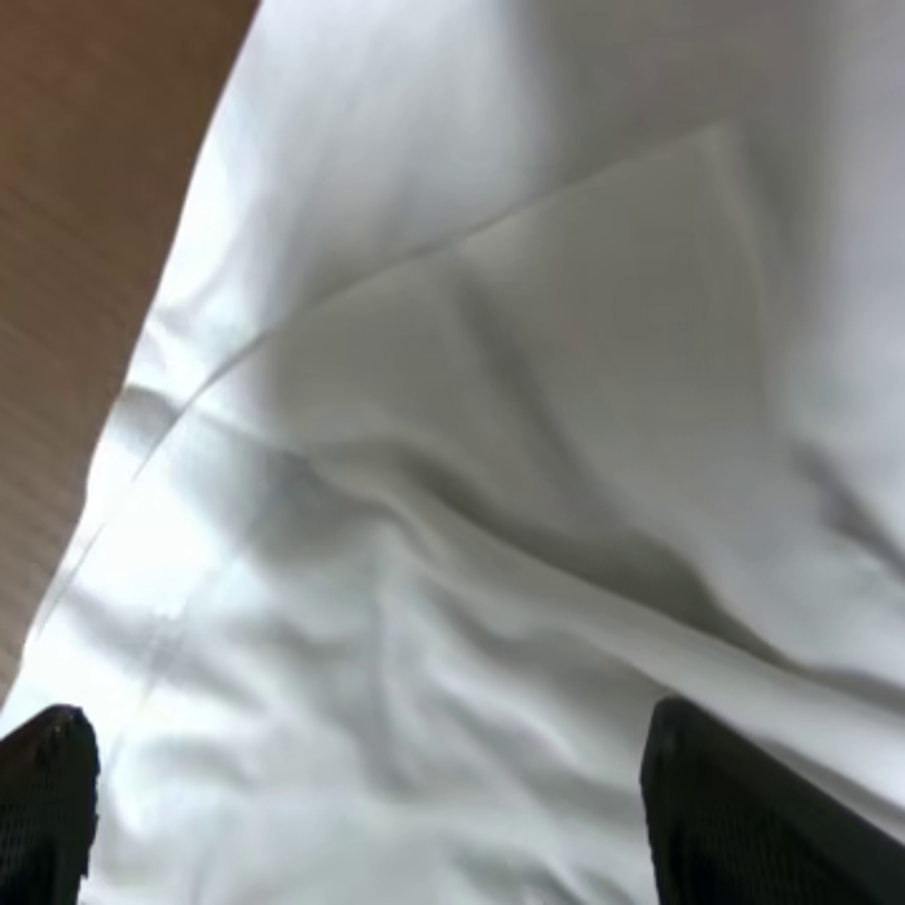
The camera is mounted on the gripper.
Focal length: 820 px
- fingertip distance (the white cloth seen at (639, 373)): 4.3 in
